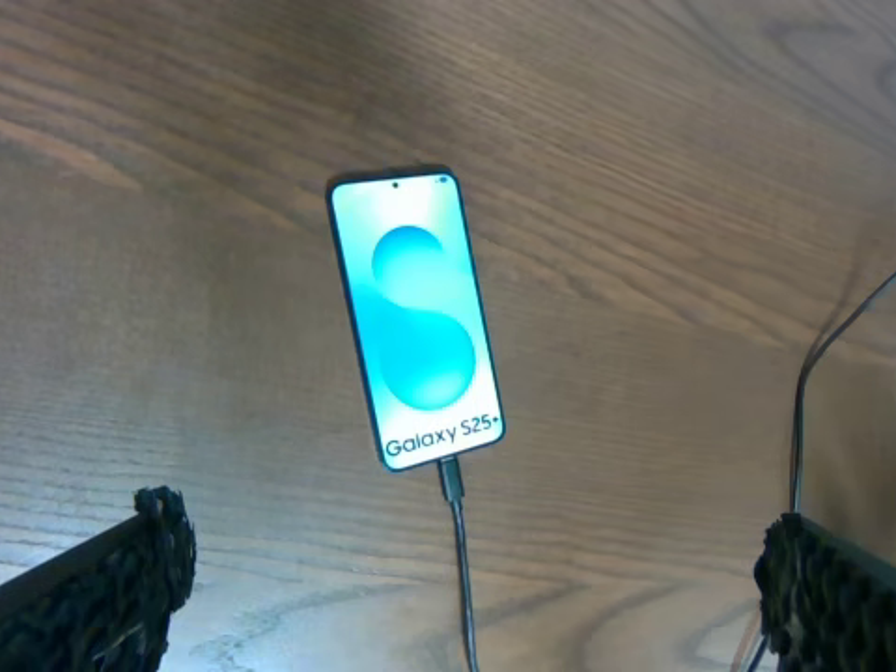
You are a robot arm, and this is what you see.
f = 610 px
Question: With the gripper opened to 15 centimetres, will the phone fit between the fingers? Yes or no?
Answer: yes

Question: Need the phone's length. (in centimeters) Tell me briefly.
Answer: I'd put the phone at 16.1 centimetres.

